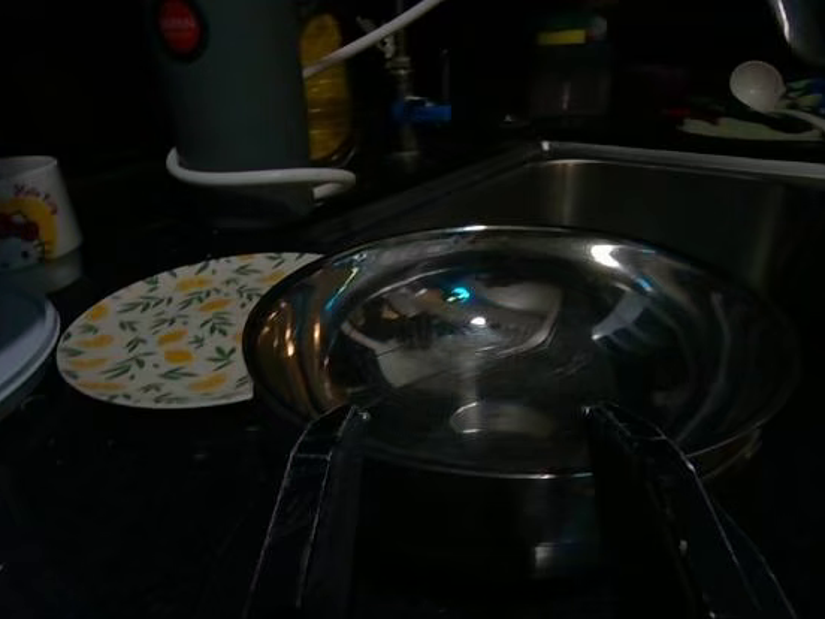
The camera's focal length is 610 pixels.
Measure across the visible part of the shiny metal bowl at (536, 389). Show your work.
Actual size ≈ 14.5 cm
Edge pixels: (245, 337), (757, 429)
Size in pixels = sqrt((757 - 245)^2 + (429 - 337)^2) = 520 px
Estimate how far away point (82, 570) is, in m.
0.21
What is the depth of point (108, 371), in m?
0.32
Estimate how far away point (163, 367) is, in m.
0.32
